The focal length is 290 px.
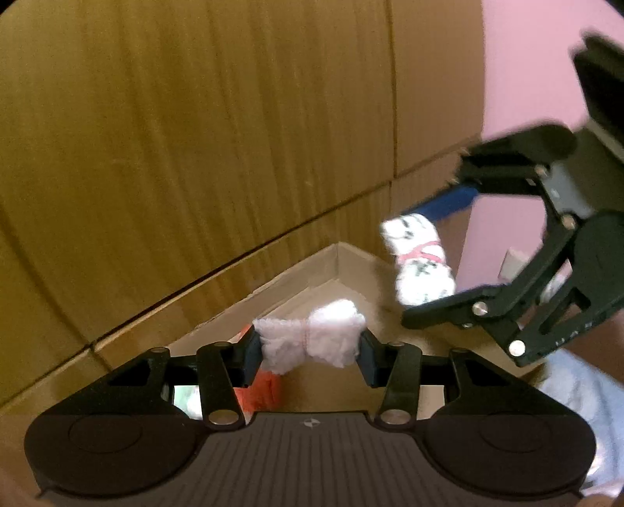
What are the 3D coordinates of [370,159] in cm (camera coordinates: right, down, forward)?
(6.5, -11.0, 27.3)

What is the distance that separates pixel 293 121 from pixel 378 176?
13.0cm

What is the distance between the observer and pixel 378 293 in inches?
10.74

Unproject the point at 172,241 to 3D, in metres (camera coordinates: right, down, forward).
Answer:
(-0.089, -0.018, 0.179)

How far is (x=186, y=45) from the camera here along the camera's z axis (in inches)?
4.67

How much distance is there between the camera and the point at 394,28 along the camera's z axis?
0.20 meters

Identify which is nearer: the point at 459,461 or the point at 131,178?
the point at 459,461

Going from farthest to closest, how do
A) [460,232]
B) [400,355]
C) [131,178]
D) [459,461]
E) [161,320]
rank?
[460,232], [161,320], [131,178], [400,355], [459,461]

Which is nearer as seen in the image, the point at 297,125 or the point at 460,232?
the point at 297,125

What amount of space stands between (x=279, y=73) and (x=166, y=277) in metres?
0.16

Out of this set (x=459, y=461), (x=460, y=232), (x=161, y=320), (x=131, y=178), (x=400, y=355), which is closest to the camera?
(x=459, y=461)

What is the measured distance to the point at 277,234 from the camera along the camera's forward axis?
0.24 m

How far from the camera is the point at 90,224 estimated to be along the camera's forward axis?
0.13 m

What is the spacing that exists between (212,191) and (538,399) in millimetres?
200

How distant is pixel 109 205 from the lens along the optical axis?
0.14m

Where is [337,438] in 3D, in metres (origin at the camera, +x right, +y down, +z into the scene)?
(0.007, 0.036, 0.053)

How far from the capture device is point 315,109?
20.3 cm

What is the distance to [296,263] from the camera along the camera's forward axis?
0.27m

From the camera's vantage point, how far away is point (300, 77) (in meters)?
0.18

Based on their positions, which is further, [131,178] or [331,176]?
[331,176]

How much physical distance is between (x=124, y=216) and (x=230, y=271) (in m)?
0.10

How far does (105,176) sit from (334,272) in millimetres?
234

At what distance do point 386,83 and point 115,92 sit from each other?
238 mm
